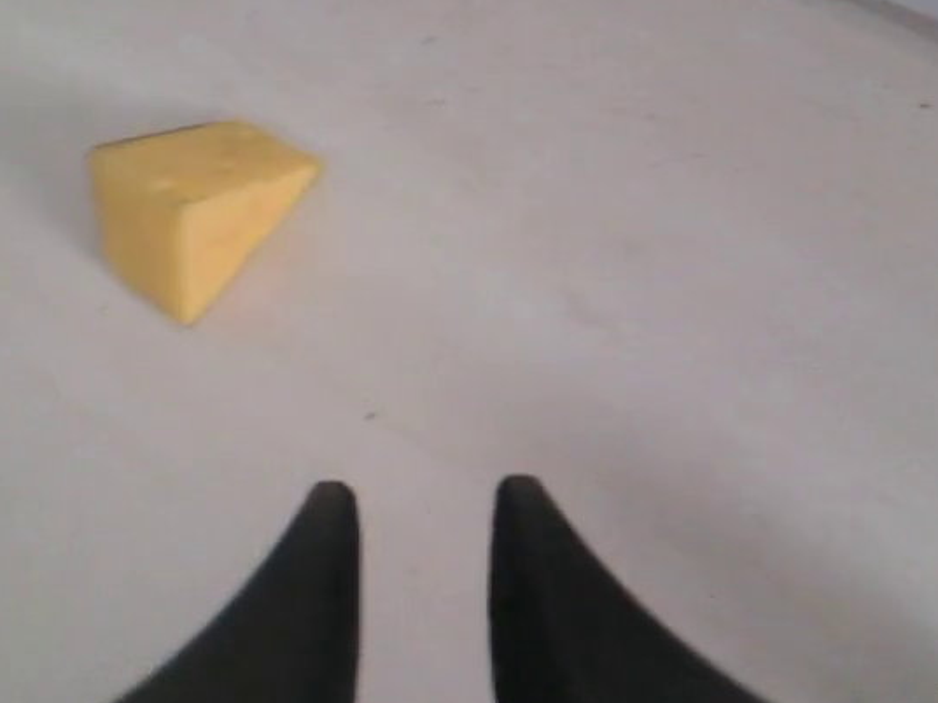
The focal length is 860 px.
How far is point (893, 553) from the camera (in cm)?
22.1
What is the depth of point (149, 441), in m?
0.247
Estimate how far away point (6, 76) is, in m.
0.318
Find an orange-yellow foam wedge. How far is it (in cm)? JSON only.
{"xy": [195, 208], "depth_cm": 23.5}
